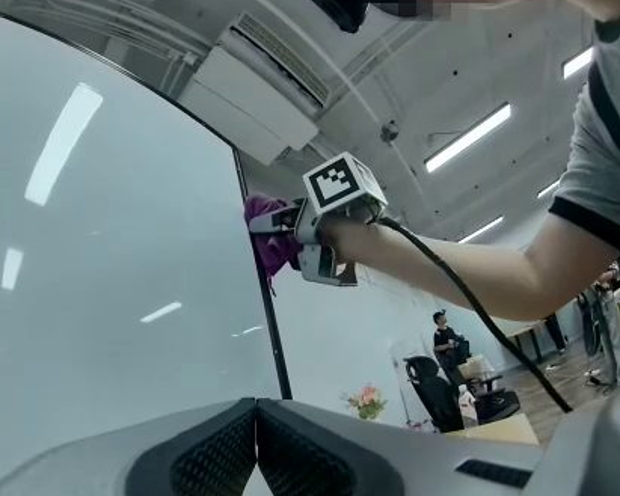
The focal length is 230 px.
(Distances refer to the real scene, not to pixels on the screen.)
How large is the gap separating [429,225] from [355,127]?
3.000 metres

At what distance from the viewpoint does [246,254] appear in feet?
1.085

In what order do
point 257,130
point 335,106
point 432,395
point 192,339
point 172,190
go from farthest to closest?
point 335,106 > point 257,130 > point 432,395 > point 172,190 > point 192,339

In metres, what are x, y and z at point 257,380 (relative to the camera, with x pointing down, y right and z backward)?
(0.148, -0.054, -0.223)

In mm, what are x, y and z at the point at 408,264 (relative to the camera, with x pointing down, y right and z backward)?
(18, 120, -280)

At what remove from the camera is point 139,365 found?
0.127 meters

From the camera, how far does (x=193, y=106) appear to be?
1.297 metres

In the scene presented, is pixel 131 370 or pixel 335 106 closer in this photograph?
pixel 131 370

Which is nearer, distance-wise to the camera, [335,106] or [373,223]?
[373,223]

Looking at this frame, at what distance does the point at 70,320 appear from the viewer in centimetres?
9.7

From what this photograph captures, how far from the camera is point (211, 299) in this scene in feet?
0.753

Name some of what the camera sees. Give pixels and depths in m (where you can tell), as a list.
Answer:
- cloth [273,254]: 0.355 m
- distant person [448,344]

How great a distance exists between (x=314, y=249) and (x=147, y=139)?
0.933 ft

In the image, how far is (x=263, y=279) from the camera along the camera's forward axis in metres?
0.331

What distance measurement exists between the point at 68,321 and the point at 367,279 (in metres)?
2.906

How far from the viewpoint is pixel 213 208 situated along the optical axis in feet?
1.040

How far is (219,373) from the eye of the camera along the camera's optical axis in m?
0.187

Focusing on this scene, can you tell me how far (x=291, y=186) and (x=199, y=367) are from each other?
2.509 metres
